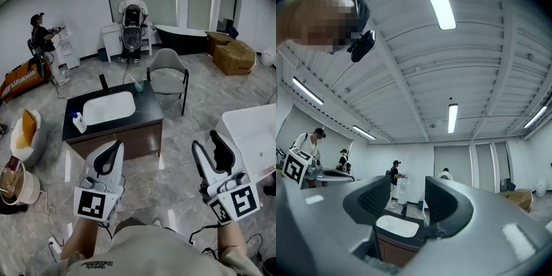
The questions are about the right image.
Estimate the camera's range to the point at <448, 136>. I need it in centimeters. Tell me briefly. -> The point at <448, 136> sits 319 cm from the camera.
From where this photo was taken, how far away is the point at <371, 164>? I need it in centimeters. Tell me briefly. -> Relative to the camera, the point at <371, 164> sits at a depth of 402 cm.
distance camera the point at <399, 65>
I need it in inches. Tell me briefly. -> The range from the camera to the point at <399, 65> is 41 in.
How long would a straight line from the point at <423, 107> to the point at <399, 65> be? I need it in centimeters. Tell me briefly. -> The Euclidean distance from the point at <423, 107> to the point at <399, 65> measures 110 cm.
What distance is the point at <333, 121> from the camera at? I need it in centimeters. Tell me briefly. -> The estimated depth of the point at <333, 121> from the camera is 276 cm.
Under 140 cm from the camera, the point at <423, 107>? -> no
